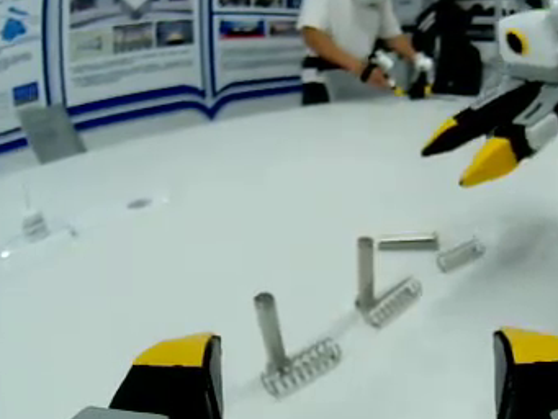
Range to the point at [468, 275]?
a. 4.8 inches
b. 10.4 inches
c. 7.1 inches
b
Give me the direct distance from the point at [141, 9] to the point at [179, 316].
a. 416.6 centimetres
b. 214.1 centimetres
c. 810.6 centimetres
b
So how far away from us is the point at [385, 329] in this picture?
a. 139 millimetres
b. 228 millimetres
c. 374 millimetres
b
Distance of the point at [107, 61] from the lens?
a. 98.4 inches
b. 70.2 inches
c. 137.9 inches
b
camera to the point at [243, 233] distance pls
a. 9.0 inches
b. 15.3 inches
b
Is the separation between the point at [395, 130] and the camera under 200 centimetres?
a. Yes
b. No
a
